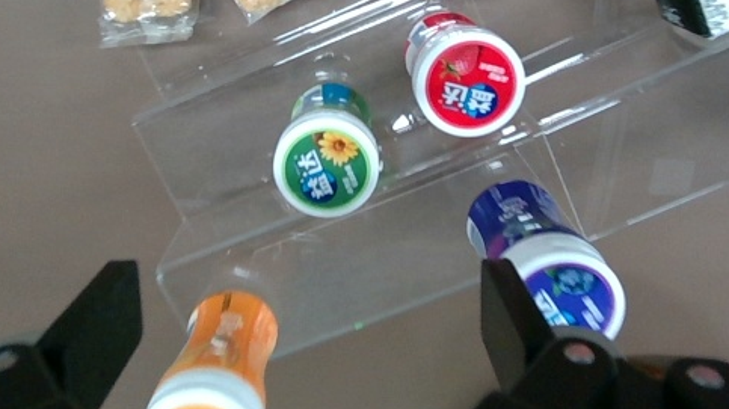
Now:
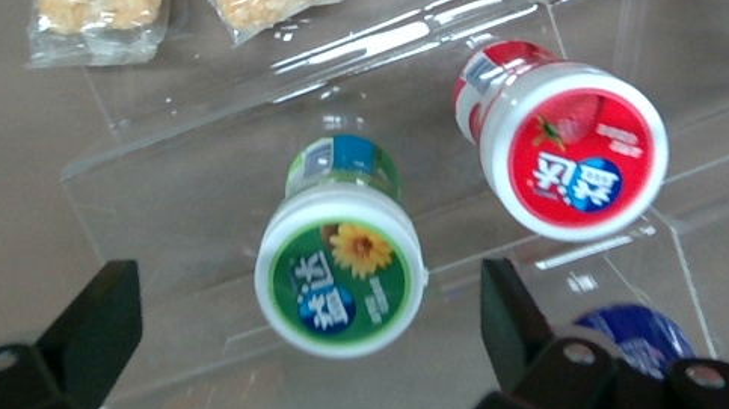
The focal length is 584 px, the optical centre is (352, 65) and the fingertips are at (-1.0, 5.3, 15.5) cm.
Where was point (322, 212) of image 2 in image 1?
[312, 126]
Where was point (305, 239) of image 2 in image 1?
[303, 142]
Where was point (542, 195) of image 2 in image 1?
[448, 108]
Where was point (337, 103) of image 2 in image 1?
[325, 62]
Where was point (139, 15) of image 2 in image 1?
[179, 6]
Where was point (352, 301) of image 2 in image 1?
[334, 180]
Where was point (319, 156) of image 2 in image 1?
[311, 95]
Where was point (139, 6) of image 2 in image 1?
out of view
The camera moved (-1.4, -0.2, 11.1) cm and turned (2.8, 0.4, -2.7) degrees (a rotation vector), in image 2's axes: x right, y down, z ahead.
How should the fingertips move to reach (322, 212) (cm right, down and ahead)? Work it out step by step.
In image 1: (312, 126)
Lens distortion: small
Without the rotation = (312, 126) rotated by (-2.8, -0.4, 2.7) degrees = (304, 153)
Parallax in y = 153 - 212 = -59 px
Pixels from centre = 153 - 65 = 88 px
Depth = (focal length * move down - pixels from centre * move ahead) / parallax = (584 * (-0.2) - 88 * 11.1) / (-59) = (-116.8 - 976.8) / (-59) = -1093.6 / (-59) = 18.5 cm
Right of the camera = (x - centre x) * depth / focal length = (322 - 352) * 18.5 / 584 = -1.0 cm
Down from the camera = (y - centre y) * depth / focal length = (212 - 65) * 18.5 / 584 = 4.7 cm
From the fingertips = (right, down, depth) - fingertips = (-1.0, 4.7, 18.5) - (-1.0, 5.3, 15.5) = (0.0, -0.6, 3.0) cm
Would the fingertips close on that exact spot? no
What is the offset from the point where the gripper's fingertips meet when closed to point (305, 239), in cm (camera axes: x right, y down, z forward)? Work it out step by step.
In image 1: (303, 142)
Lens distortion: small
Without the rotation = (303, 142) rotated by (-2.8, -0.4, 2.7) degrees = (294, 169)
Parallax in y = 169 - 239 = -70 px
Pixels from centre = 169 - 65 = 104 px
Depth = (focal length * move down - pixels from centre * move ahead) / parallax = (584 * (-0.2) - 104 * 11.1) / (-70) = (-116.8 - 1154.4) / (-70) = -1271.2 / (-70) = 18.2 cm
Right of the camera = (x - centre x) * depth / focal length = (305 - 352) * 18.2 / 584 = -1.5 cm
Down from the camera = (y - centre y) * depth / focal length = (239 - 65) * 18.2 / 584 = 5.4 cm
From the fingertips = (right, down, depth) - fingertips = (-1.5, 5.4, 18.2) - (-1.0, 5.3, 15.5) = (-0.5, 0.1, 2.7) cm
Would the fingertips close on that exact spot? no
